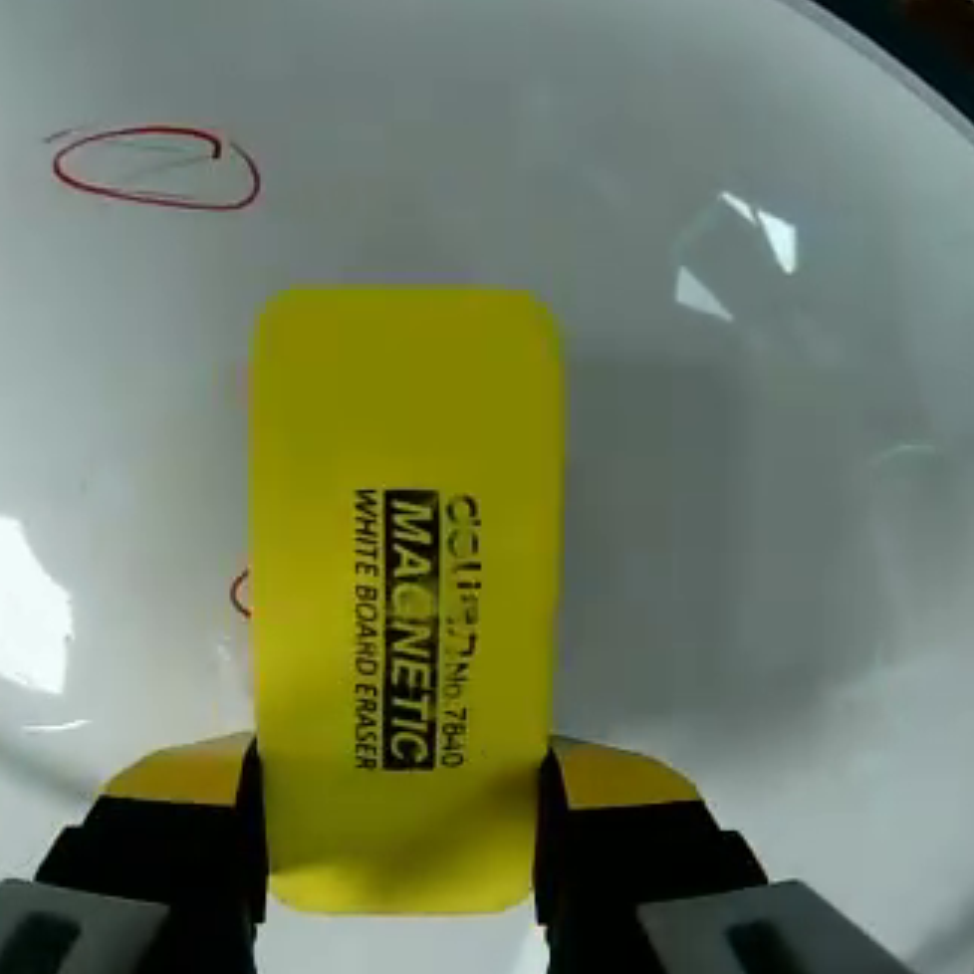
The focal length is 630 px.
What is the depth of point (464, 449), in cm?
8.6
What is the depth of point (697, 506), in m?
0.138
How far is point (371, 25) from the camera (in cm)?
13.5
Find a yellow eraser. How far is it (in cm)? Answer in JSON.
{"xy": [407, 404], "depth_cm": 8.6}
